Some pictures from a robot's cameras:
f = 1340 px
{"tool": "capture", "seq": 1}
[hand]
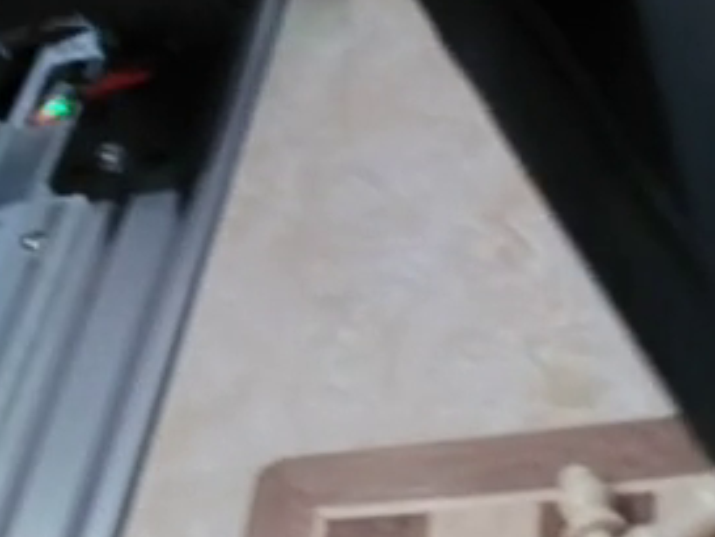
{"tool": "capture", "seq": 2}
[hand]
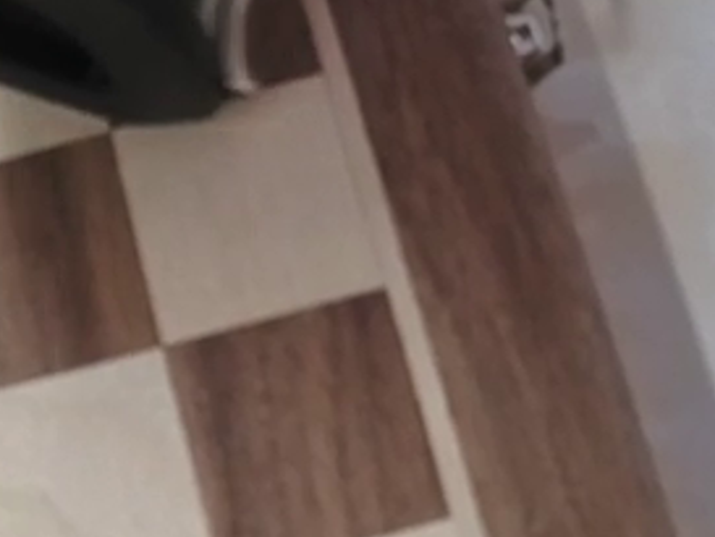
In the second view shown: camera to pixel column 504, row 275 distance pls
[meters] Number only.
0.171
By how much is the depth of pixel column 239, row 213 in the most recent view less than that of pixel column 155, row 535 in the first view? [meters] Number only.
0.237
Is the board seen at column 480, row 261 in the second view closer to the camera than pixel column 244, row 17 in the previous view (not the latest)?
yep
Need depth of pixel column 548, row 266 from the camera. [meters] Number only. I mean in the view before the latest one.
0.428
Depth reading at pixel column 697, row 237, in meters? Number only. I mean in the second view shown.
0.198
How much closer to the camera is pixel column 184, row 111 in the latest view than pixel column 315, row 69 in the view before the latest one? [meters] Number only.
0.383
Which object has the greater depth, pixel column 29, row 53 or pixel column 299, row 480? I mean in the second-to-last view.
pixel column 29, row 53
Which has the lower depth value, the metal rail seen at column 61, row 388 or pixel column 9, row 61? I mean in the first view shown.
metal rail seen at column 61, row 388
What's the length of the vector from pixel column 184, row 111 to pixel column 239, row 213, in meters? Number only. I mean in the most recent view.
0.016
